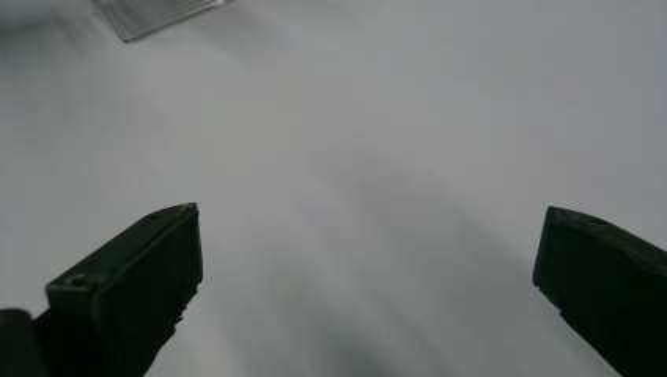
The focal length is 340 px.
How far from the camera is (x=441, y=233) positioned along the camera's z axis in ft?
0.529

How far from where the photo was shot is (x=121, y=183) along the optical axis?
0.200 meters

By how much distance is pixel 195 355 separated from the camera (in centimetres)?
13.8

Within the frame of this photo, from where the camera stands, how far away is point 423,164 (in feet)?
0.615

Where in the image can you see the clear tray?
[158, 16]

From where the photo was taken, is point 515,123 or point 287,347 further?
point 515,123

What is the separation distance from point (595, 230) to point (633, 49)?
9.33 inches

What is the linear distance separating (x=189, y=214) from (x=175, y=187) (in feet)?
0.402

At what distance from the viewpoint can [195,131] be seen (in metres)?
0.221

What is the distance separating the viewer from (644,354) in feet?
0.211

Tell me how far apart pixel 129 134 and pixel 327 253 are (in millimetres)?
162

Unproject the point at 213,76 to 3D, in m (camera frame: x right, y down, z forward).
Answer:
(-0.090, -0.085, 0.257)

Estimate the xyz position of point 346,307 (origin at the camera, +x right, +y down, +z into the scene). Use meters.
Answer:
(0.006, 0.050, 0.145)

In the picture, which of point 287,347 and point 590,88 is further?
point 590,88

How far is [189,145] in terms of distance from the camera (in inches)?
8.43

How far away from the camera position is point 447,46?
25.2 centimetres

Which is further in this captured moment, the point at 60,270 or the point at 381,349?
the point at 60,270

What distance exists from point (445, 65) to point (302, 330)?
0.648ft
